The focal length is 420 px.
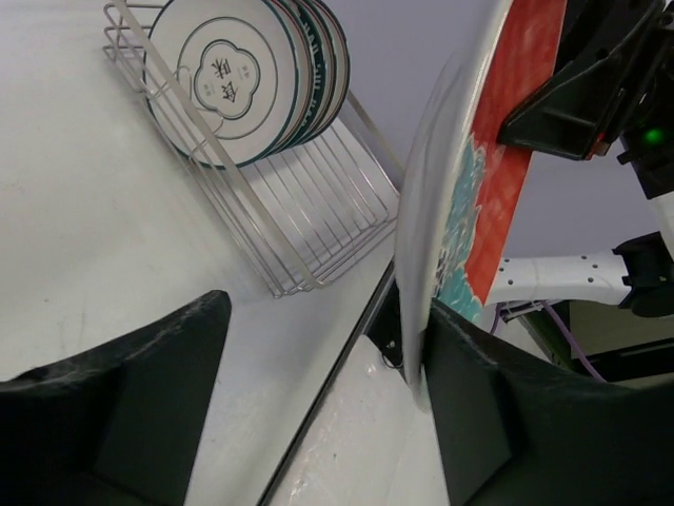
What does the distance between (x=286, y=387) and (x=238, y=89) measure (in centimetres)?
34.9

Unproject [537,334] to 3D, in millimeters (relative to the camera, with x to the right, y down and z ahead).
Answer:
(493, 191, 1011)

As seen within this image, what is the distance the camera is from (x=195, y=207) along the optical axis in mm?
505

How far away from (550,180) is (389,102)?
332mm

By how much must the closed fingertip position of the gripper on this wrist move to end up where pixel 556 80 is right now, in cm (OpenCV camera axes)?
(13.7, -12.2, 9.6)

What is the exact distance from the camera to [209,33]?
45.8cm

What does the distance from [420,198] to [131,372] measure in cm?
9.1

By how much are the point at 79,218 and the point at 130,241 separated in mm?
51

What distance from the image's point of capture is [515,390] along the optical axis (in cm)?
6.8

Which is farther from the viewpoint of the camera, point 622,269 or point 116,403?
point 622,269

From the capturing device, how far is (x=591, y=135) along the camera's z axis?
269mm

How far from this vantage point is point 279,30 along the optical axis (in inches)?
16.99

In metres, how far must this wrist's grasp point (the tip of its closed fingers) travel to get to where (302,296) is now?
0.42

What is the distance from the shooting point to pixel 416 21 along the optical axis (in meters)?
0.69

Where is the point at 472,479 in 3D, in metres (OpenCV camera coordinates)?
(0.029, 0.048, 0.089)

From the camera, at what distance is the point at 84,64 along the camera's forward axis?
0.48 meters

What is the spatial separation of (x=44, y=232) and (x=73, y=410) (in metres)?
0.39

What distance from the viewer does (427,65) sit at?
0.73 metres

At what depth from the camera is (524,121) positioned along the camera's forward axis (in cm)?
24.6

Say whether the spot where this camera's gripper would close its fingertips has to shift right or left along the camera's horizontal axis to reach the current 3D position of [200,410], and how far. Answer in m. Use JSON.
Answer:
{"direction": "left", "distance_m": 0.036}

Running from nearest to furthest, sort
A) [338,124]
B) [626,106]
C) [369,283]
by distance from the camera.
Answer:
[626,106], [369,283], [338,124]

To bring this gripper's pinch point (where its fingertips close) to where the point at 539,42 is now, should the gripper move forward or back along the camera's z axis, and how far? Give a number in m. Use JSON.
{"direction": "forward", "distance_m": 0.072}

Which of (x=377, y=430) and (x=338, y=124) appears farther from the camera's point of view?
(x=338, y=124)

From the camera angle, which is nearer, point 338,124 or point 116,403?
point 116,403

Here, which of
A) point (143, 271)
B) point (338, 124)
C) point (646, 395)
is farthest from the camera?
point (338, 124)

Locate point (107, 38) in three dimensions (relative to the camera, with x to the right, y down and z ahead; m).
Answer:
(-0.291, -0.277, 0.519)

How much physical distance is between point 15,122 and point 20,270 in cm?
15.7
